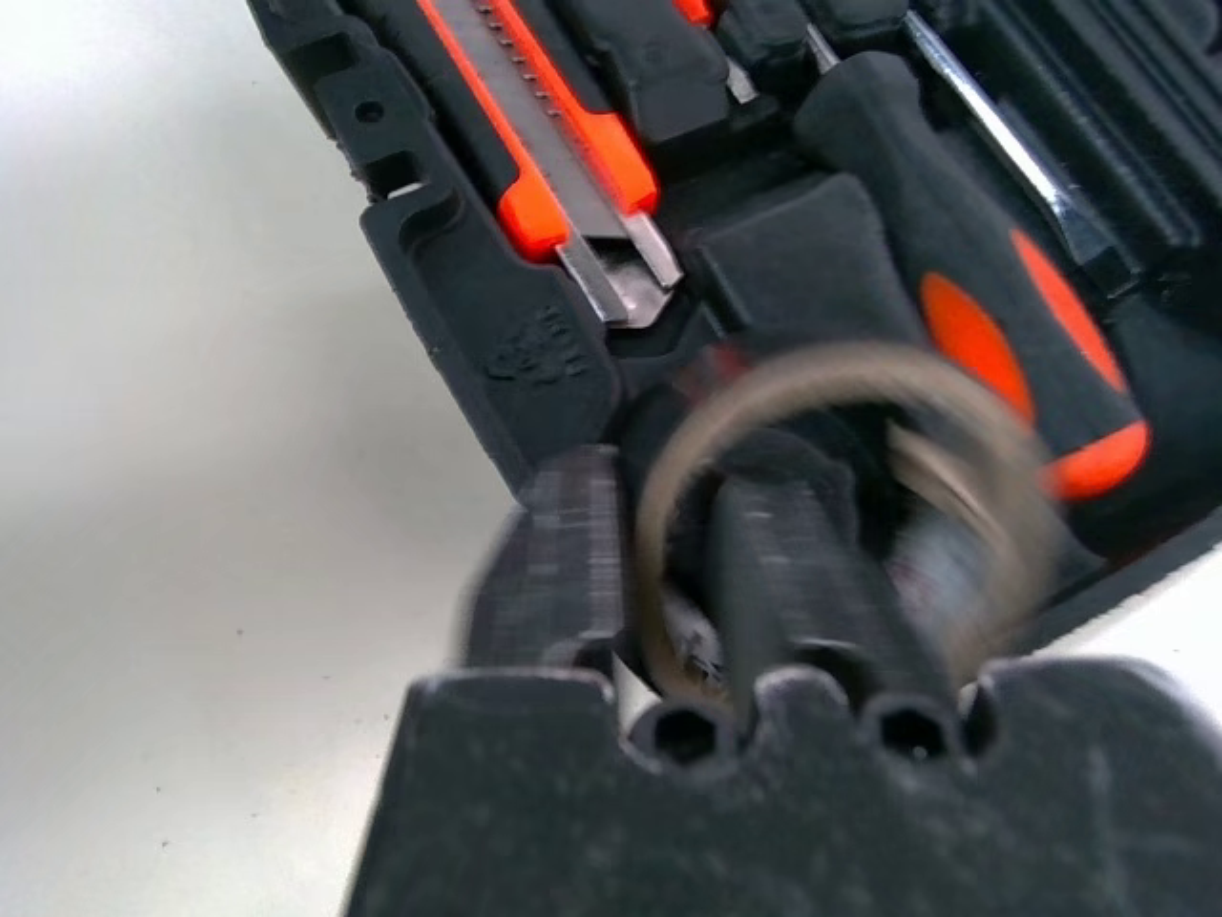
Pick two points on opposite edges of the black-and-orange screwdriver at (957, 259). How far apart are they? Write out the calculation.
Actual size ≈ 2.1 cm
Edges: (913, 293), (1013, 219)
Size in pixels = √((1013 - 913)² + (293 - 219)²) = 124 px
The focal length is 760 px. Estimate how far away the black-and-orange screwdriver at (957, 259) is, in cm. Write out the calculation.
Depth = focal length × actual size / size in pixels = 760 × 2.1 / 124 = 12.9 cm
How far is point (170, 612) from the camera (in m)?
0.12
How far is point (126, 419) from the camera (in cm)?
13.3
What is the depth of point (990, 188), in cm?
15.0
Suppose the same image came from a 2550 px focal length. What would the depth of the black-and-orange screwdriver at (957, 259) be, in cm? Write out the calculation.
Depth = focal length × actual size / size in pixels = 2550 × 2.1 / 124 = 43.2 cm
